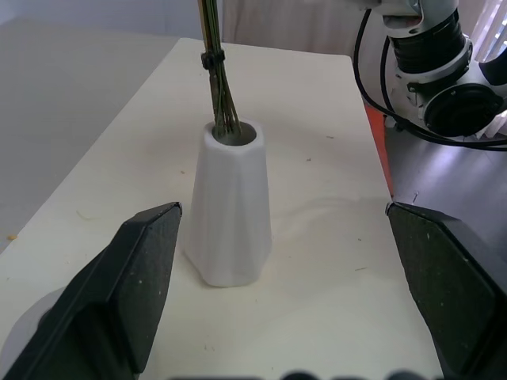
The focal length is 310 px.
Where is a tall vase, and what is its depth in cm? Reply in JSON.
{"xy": [227, 247], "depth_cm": 23.8}
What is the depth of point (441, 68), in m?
0.284
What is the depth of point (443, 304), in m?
0.074
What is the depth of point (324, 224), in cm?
33.6
